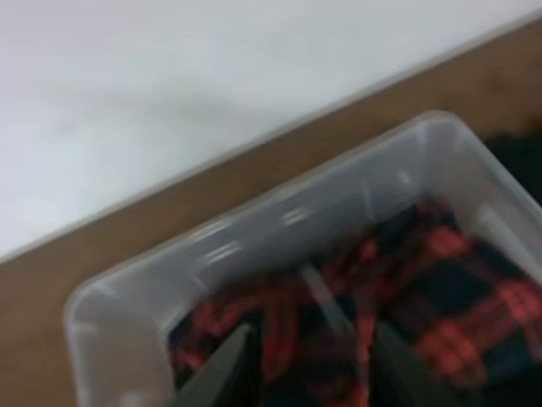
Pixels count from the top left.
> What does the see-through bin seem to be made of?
Clear plastic
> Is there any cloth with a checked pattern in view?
Yes, there is
> Between point (x=65, y=297) and the container at (x=262, y=208), what's closest to the camera? Format: JSON
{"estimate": "container at (x=262, y=208)"}
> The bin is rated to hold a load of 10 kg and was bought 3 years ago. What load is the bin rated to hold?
10 kg
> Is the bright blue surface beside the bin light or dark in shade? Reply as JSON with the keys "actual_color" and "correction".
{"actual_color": "brown", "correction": "The surface beside the bin is a fairly dark brown, not bright blue."}
